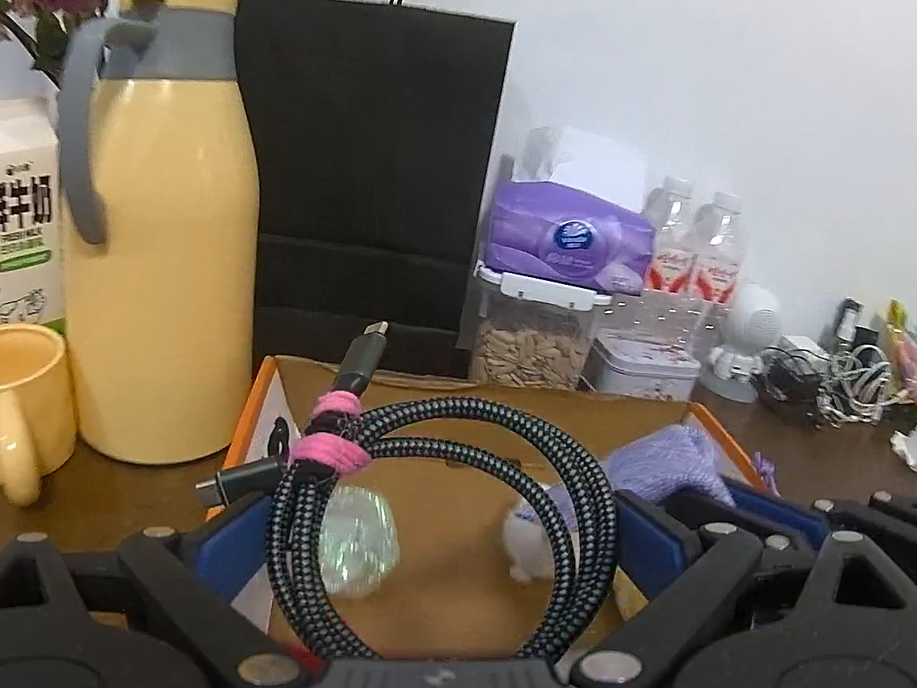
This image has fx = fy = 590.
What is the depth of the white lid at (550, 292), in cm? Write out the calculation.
True size ≈ 10.8 cm
Edges: (476, 275), (603, 305)
Size in pixels = √((603 - 476)² + (305 - 275)²) = 130 px
Depth = focal length × true size / size in pixels = 590 × 10.8 / 130 = 49.0 cm
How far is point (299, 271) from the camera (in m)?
0.472
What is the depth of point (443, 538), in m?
0.355
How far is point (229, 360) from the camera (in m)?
0.374
